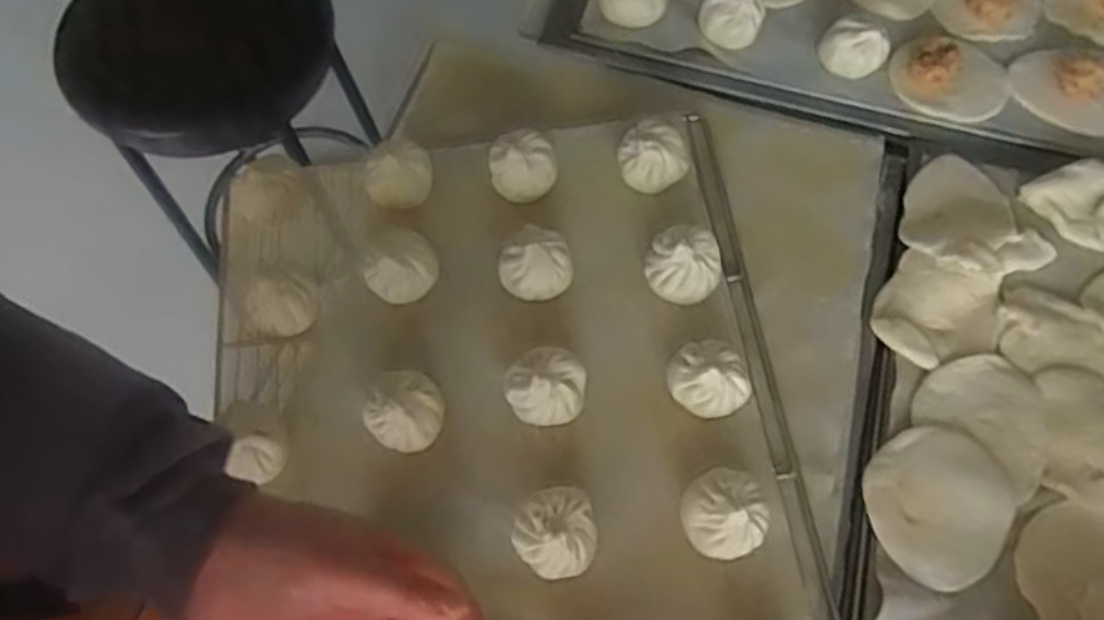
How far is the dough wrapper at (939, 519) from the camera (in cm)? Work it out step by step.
Edges: (939, 426), (939, 592)
Physical size: about 11.0 cm
Size in the image = 592 - 426 = 166 px
Focal length: about 840 px
Depth = focal length * physical size / size in the image = 840 * 11.0 / 166 = 55.7 cm
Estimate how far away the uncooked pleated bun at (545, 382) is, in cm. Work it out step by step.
Edges: (503, 387), (586, 387)
Physical size: about 5.6 cm
Size in the image = 586 - 503 = 83 px
Depth = focal length * physical size / size in the image = 840 * 5.6 / 83 = 56.7 cm
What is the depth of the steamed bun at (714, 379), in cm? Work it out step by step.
Edges: (666, 380), (750, 381)
Physical size: about 5.7 cm
Size in the image = sqrt((750 - 666)^2 + (381 - 380)^2) = 84 px
Depth = focal length * physical size / size in the image = 840 * 5.7 / 84 = 57.0 cm
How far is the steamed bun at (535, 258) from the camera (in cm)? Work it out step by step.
Edges: (535, 225), (535, 302)
Physical size: about 5.6 cm
Size in the image = 302 - 225 = 77 px
Depth = focal length * physical size / size in the image = 840 * 5.6 / 77 = 61.1 cm
